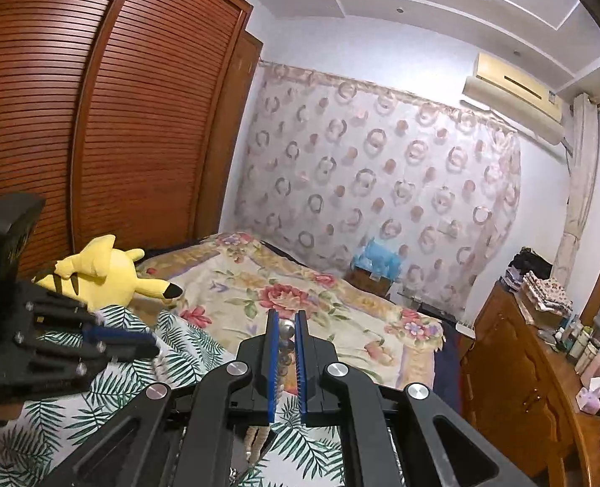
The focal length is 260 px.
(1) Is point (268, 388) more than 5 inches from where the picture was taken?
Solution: no
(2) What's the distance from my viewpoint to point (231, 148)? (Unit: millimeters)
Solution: From where the picture was taken, point (231, 148) is about 2170 millimeters away.
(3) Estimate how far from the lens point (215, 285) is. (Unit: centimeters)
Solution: The camera is separated from point (215, 285) by 109.2 centimeters.
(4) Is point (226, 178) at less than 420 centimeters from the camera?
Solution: yes
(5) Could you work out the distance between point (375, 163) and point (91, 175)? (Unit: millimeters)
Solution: Taking depth into account, point (375, 163) and point (91, 175) are 1799 millimeters apart.
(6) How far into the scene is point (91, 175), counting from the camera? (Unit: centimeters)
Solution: The depth of point (91, 175) is 71.0 centimeters.
